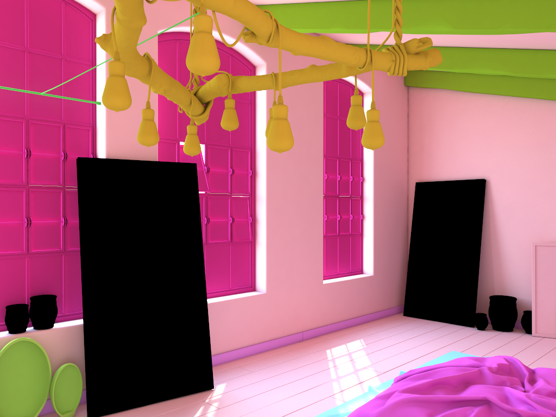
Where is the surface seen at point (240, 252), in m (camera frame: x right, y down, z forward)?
(-0.46, 0.47, 5.90)

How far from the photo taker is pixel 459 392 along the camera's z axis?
3.61m

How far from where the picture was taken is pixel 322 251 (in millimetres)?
6675

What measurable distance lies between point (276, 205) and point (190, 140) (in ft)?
11.0

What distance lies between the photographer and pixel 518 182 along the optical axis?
702 cm

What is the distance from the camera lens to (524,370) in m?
3.90

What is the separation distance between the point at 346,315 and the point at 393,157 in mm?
2726

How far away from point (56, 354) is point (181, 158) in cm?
234

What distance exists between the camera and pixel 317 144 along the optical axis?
659cm

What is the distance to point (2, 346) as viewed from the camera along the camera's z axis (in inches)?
152

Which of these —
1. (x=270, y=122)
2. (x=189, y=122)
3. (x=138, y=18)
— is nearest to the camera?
(x=138, y=18)

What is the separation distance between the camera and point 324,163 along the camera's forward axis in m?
7.03

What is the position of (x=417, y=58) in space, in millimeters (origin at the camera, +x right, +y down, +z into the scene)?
(670, -746, 2308)

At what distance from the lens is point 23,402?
153 inches

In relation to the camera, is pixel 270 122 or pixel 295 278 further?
pixel 295 278

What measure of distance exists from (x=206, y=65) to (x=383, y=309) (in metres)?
6.93

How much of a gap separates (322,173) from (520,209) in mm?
2966

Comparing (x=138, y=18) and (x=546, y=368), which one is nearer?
(x=138, y=18)

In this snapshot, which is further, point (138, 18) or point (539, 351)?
point (539, 351)

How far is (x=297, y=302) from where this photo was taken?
249 inches

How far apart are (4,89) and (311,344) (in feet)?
14.5

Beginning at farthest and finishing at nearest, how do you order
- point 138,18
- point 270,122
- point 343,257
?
point 343,257, point 270,122, point 138,18

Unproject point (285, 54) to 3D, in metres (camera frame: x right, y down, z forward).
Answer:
(0.09, -2.04, 6.13)
